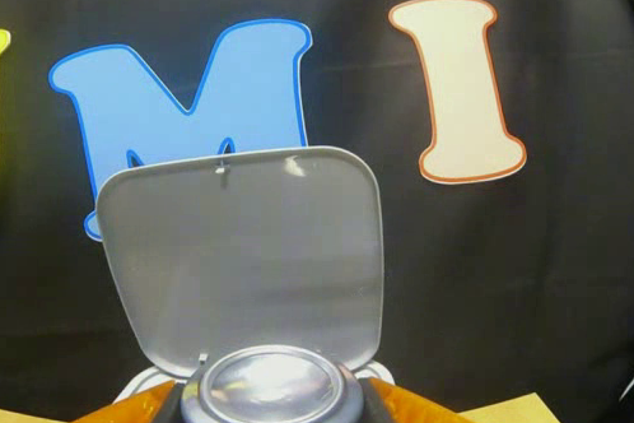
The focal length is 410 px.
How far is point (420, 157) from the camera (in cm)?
53.0
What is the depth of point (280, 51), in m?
0.489
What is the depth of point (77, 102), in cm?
48.0
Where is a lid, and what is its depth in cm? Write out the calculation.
Pixel: (238, 232)
Edges: (110, 269), (381, 255)
Apparent size = √((381 − 110)² + (269 − 255)²) = 271 px
Real size ≈ 19.4 cm
Depth = focal length × real size ÷ apparent size = 410 × 19.4 ÷ 271 = 29.4 cm
